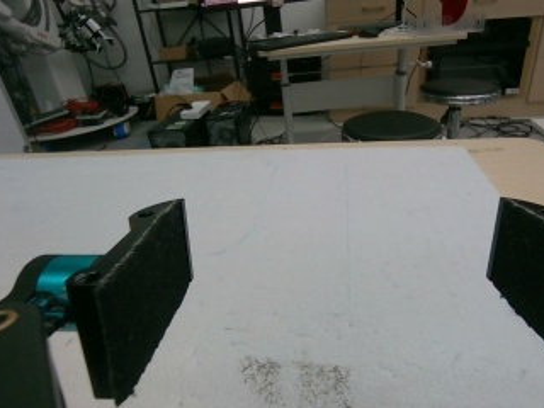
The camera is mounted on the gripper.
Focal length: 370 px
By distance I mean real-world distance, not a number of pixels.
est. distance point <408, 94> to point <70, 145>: 8 feet
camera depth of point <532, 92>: 8 feet
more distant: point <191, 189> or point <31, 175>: point <31, 175>
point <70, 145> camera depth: 9 feet
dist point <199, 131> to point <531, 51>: 7 feet
